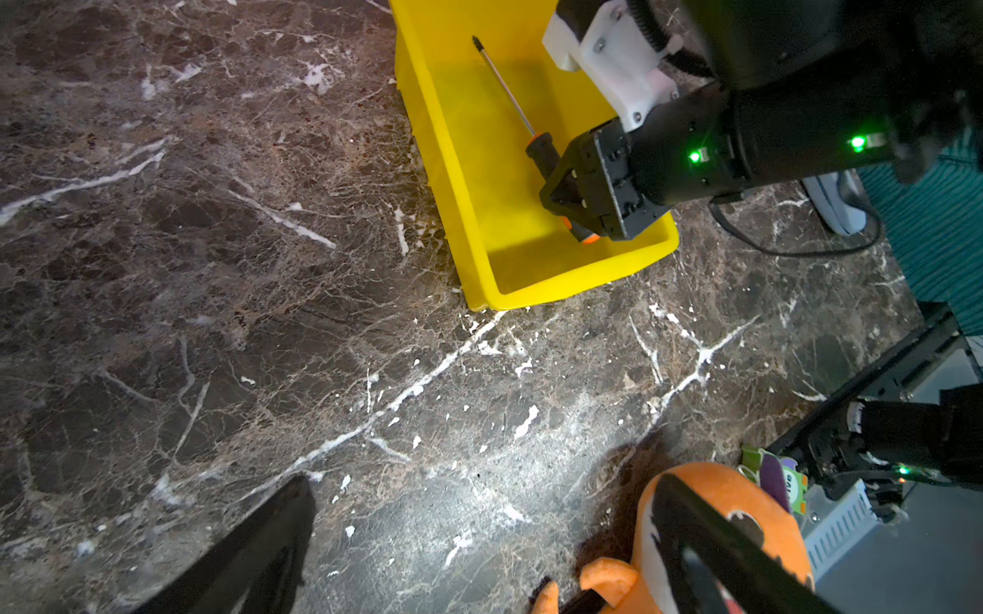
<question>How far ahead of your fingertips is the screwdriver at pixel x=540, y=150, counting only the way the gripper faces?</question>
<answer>9.6in</answer>
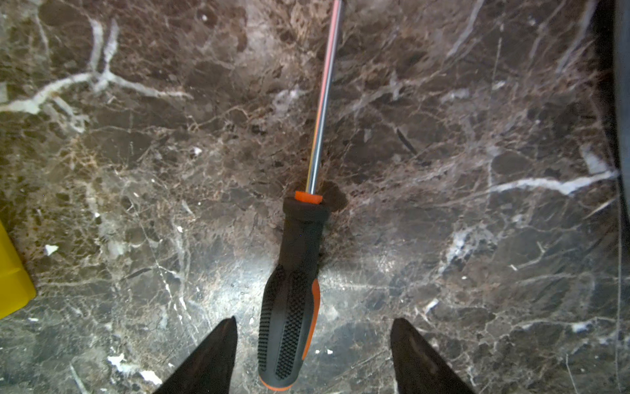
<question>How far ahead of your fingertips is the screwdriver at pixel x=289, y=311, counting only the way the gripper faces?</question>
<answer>0.4in</answer>
